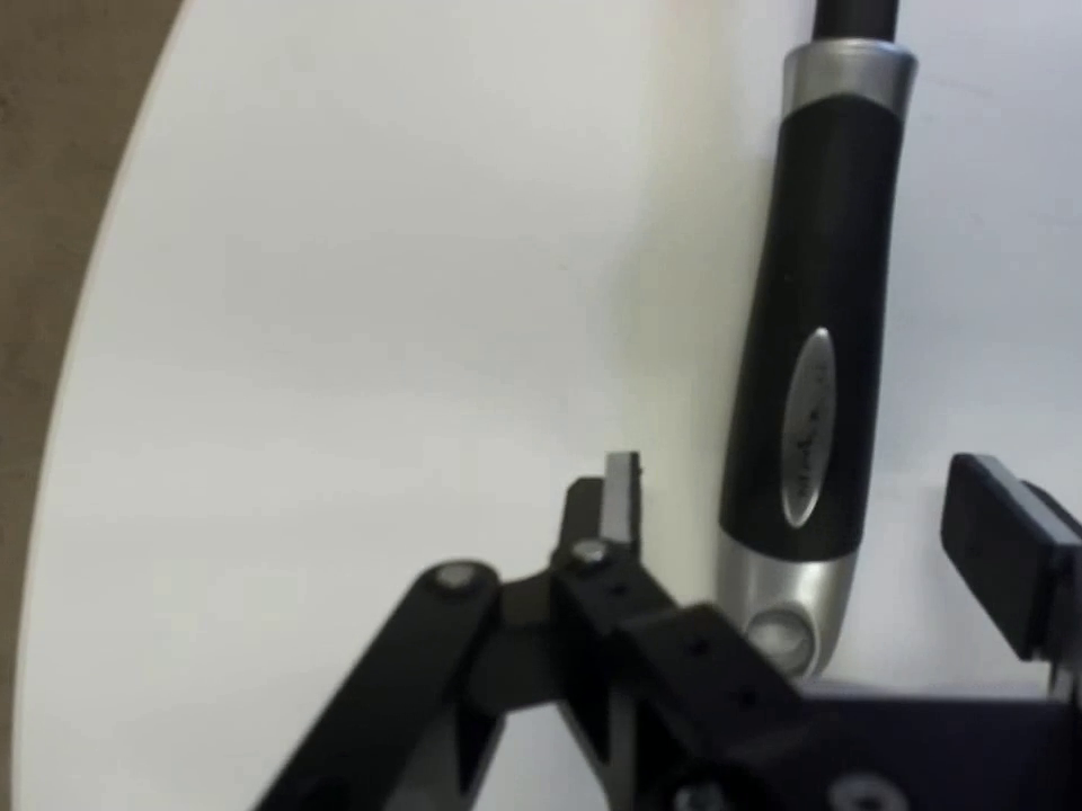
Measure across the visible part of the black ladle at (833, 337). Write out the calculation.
Physical size ≈ 2.7 cm
Edge pixels: (747, 327), (882, 344)
Apparent size = √((882 - 747)² + (344 - 327)²) = 136 px
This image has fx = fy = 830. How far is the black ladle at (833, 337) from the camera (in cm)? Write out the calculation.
Depth = focal length · physical size / apparent size = 830 · 2.7 / 136 = 16.5 cm
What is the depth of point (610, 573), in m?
0.119
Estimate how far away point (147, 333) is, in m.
0.200
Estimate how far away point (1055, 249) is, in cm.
18.4
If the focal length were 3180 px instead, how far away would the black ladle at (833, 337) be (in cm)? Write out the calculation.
Depth = focal length · physical size / apparent size = 3180 · 2.7 / 136 = 63.1 cm
